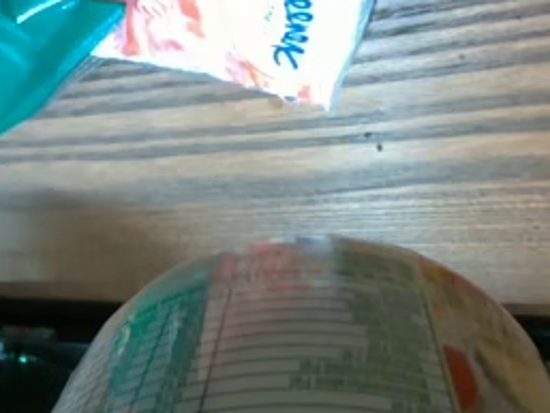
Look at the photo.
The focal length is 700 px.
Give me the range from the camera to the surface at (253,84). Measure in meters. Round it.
0.16 meters
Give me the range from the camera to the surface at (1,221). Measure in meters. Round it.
0.33 meters
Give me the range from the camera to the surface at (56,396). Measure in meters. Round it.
0.38 meters
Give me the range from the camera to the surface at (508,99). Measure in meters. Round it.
0.18 meters
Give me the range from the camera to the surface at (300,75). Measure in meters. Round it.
0.15 meters
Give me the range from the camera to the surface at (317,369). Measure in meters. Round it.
0.07 meters
